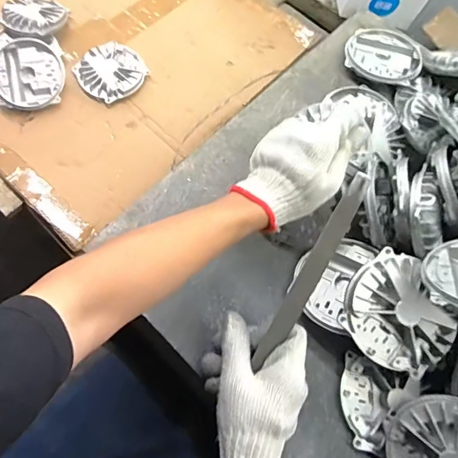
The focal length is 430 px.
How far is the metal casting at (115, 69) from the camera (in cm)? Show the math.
Opposite edges: (84, 92), (137, 53)
Physical span ≈ 11.0 cm
Span in pixels = sqrt((137 - 84)^2 + (92 - 53)^2) = 66 px
Distance = focal length * physical span / span in pixels = 430 * 11.0 / 66 = 71.7 cm
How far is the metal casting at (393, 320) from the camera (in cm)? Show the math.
Opposite edges: (365, 264), (431, 369)
Physical span ≈ 12.3 cm
Span in pixels = sqrt((431 - 365)^2 + (369 - 264)^2) = 124 px
Distance = focal length * physical span / span in pixels = 430 * 12.3 / 124 = 42.7 cm
